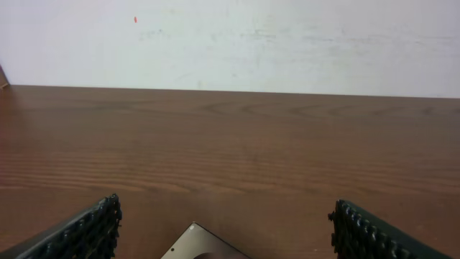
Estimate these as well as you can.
Aligning the TCP with the phone located at (198, 244) requires a shift to the left.
The estimated depth of the phone located at (198, 244) from the camera is 24.6cm.
